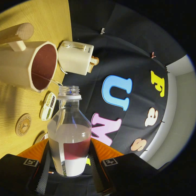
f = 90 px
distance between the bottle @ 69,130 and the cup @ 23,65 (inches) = 3.6
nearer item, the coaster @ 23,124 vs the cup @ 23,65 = cup
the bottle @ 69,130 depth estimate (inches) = 3.5
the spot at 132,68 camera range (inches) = 33.8
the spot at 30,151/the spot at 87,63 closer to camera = spot at 30,151
